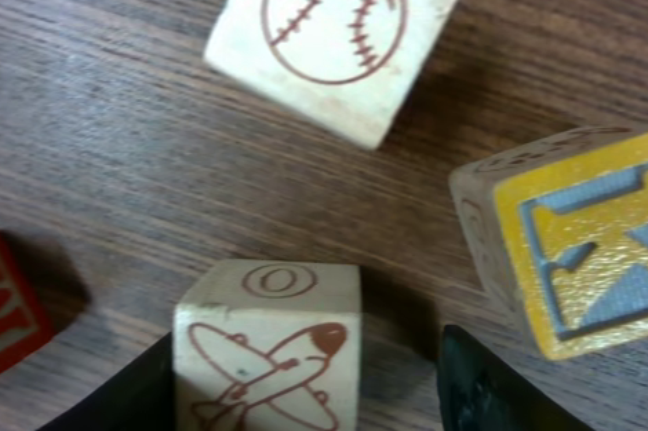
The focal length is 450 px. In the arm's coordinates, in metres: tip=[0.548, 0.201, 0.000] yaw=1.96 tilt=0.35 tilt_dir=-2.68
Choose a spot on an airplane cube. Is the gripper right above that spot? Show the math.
Airplane cube: at (270, 350)
Spot straight below the gripper: (318, 345)
Offset right in the image ≈ -0.007 m
Offset up in the image ≈ 0.009 m
Image right, in the arm's axes = (cos(yaw), sin(yaw)) = (cos(1.96), sin(1.96)) = (-0.379, 0.925)
Image up, in the arm's axes = (-sin(yaw), cos(yaw)) = (-0.925, -0.379)
Move = offset right * image right + offset up * image up = -0.007 * (-0.379, 0.925) + 0.009 * (-0.925, -0.379) = (-0.006, -0.010) m
New position = tip + move = (0.548, 0.201) + (-0.006, -0.010) = (0.542, 0.191) m
Length of the move = sqrt((-0.006)^2 + (-0.010)^2) = 0.012 m
Lined up (within 0.02 m)? 0.012 < 0.02, so yes
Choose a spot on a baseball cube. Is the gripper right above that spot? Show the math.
Baseball cube: at (337, 18)
Spot straight below the gripper: (318, 345)
Offset right in the image ≈ 0.003 m
Offset up in the image ≈ 0.060 m
Image right, in the arm's axes = (cos(yaw), sin(yaw)) = (cos(1.96), sin(1.96)) = (-0.379, 0.925)
Image up, in the arm's axes = (-sin(yaw), cos(yaw)) = (-0.925, -0.379)
Move = offset right * image right + offset up * image up = 0.003 * (-0.379, 0.925) + 0.060 * (-0.925, -0.379) = (-0.057, -0.020) m
New position = tip + move = (0.548, 0.201) + (-0.057, -0.020) = (0.491, 0.181) m
Length of the move = sqrt((-0.057)^2 + (-0.020)^2) = 0.060 m
Lined up (within 0.02 m)? 0.060 >= 0.02, so no
